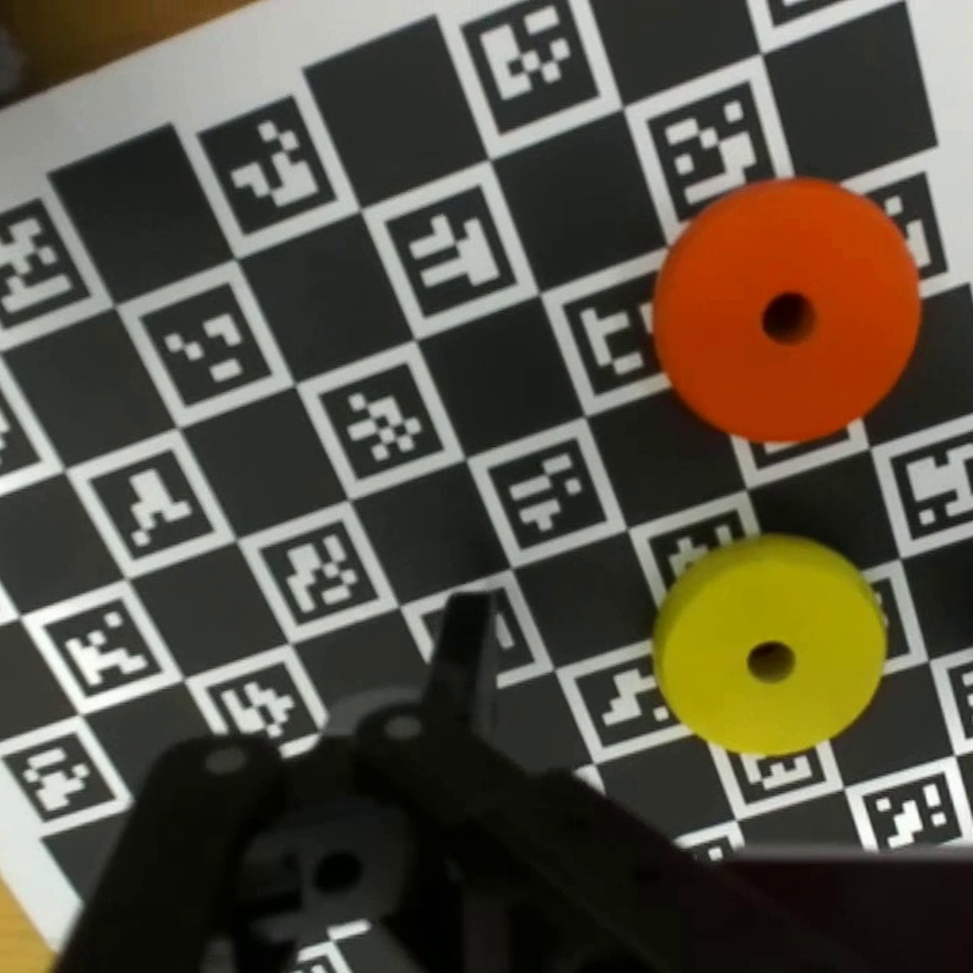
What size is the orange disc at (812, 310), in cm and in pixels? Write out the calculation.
Physical span ≈ 3.7 cm
Opposite edges: (654, 310), (920, 310)
Apparent span = 920 − 654 = 266 px
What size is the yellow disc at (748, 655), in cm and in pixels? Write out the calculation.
Physical span ≈ 3.6 cm
Opposite edges: (663, 695), (873, 598)
Apparent span = √((873 − 663)² + (695 − 598)²) = 231 px
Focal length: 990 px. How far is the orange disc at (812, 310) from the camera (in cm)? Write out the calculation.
Distance = focal length × physical span / apparent span = 990 × 3.7 / 266 = 13.8 cm
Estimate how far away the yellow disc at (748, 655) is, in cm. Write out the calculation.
Distance = focal length × physical span / apparent span = 990 × 3.6 / 231 = 15.4 cm
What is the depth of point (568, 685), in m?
0.17
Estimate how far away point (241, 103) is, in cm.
13.9
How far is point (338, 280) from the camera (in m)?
0.15
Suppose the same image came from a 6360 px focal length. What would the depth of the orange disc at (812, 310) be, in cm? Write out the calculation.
Distance = focal length × physical span / apparent span = 6360 × 3.7 / 266 = 88.5 cm
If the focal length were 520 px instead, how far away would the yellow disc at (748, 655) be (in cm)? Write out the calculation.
Distance = focal length × physical span / apparent span = 520 × 3.6 / 231 = 8.1 cm
